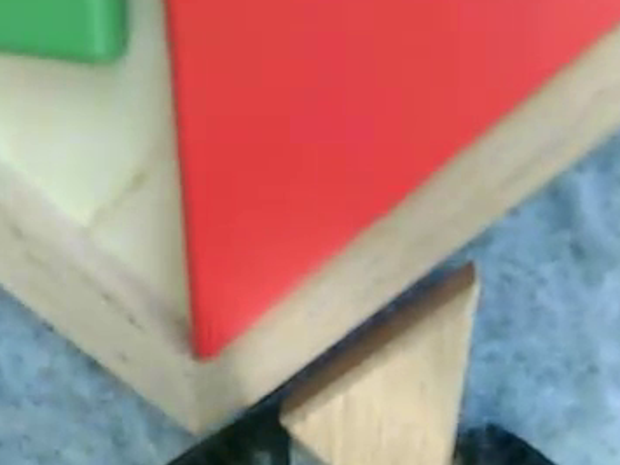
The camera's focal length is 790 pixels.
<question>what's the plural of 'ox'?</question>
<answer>oxen</answer>
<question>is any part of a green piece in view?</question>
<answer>Yes, part of a green piece shows at the top left.</answer>
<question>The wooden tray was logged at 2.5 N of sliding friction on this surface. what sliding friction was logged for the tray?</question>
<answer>The tray's logged sliding friction is 2.5 N.</answer>
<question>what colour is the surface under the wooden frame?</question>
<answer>mottled blue-grey</answer>
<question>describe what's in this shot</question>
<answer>A close-up of the corner of a wooden tray holding a red piece and part of a green one, on a bluish surface with a bare wood piece just outside the tray.</answer>
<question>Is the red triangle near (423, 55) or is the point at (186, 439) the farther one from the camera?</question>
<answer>the point at (186, 439)</answer>
